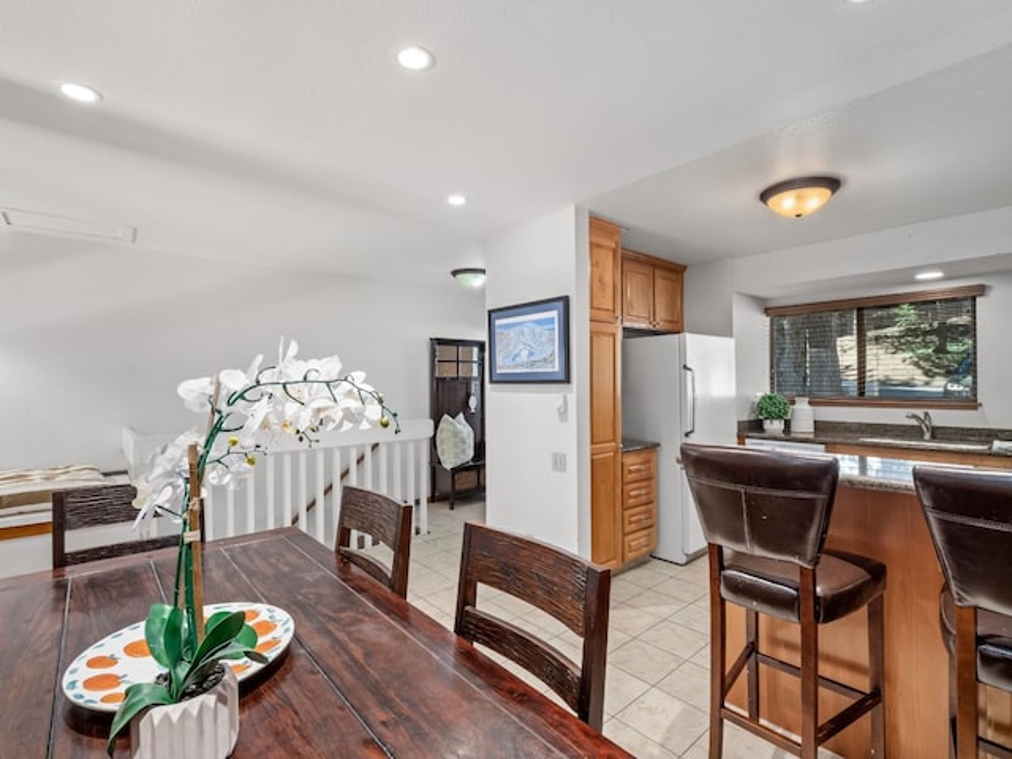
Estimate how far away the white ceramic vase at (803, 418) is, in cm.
443.0
